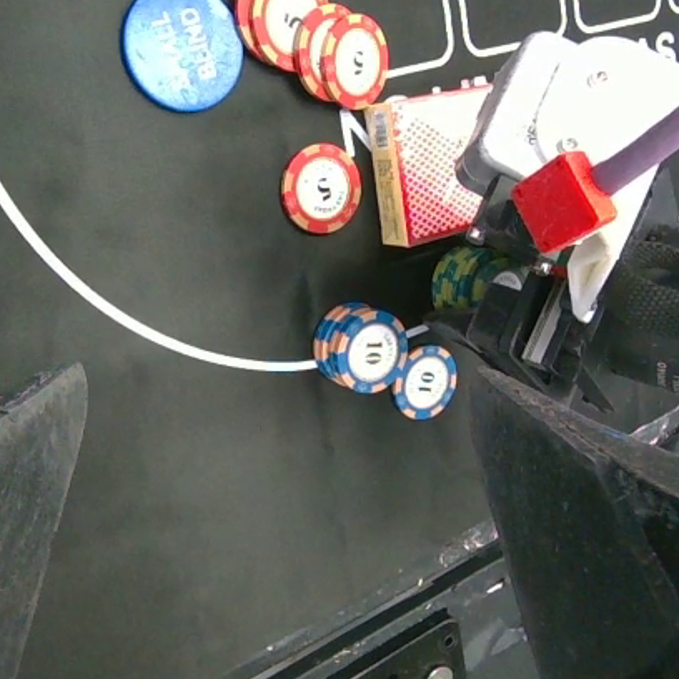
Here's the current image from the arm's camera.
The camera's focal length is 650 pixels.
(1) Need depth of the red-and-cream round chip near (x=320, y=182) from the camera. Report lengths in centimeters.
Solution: 29.3 cm
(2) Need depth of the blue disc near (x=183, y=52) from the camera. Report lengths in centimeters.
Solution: 25.5 cm
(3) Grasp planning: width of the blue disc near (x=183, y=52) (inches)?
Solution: 1.9 in
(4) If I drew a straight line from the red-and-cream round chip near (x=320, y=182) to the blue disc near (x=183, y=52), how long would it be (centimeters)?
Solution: 8.0 cm
